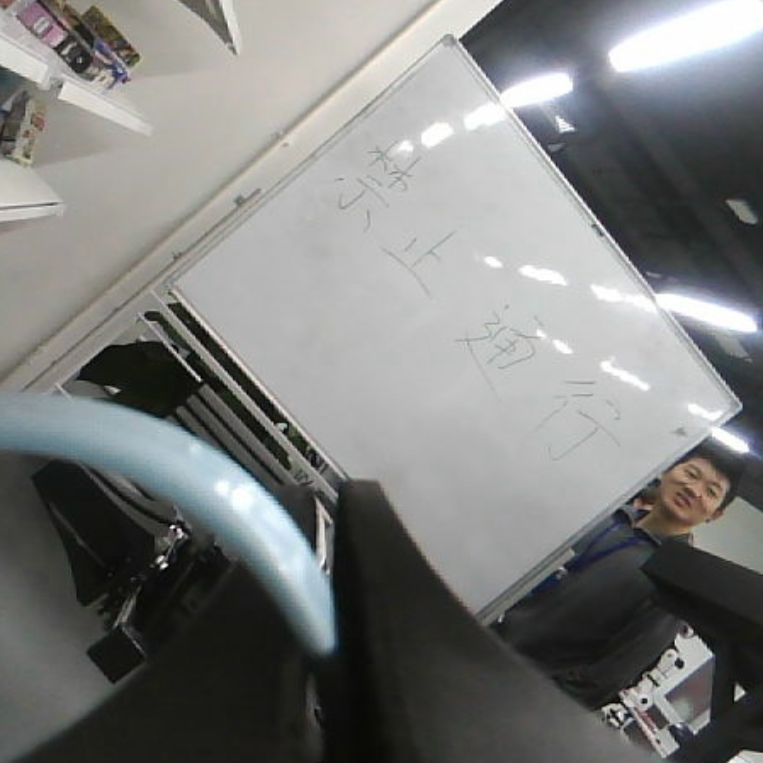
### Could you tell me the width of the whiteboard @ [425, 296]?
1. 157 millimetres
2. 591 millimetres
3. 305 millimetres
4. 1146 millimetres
4.

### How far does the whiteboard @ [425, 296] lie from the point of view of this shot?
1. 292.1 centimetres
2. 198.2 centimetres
2.

